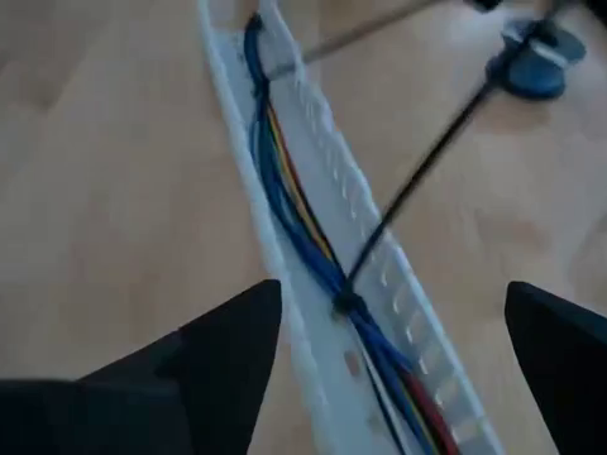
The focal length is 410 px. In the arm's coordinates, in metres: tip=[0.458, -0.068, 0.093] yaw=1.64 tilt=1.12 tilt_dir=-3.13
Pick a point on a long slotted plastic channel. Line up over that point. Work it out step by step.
Long slotted plastic channel: pixel (339, 393)
Going straight down, the gripper lands at: (351, 417)
Error right in the image ≈ -0.006 m
Error up in the image ≈ 0.010 m
Image right, in the arm's axes = (cos(yaw), sin(yaw)) = (cos(1.64), sin(1.64)) = (-0.069, 0.998)
Image up, in the arm's axes = (-sin(yaw), cos(yaw)) = (-0.998, -0.069)
Move = error right × image right + error up × image up = -0.006 × (-0.069, 0.998) + 0.010 × (-0.998, -0.069) = (-0.010, -0.007) m
Goal = tip + move = (0.458, -0.068) + (-0.010, -0.007) = (0.448, -0.075) m
Length of the move = √((-0.010)² + (-0.007)²) = 0.012 m
Already lined up (within 0.02 m)? 0.012 < 0.02, so yes
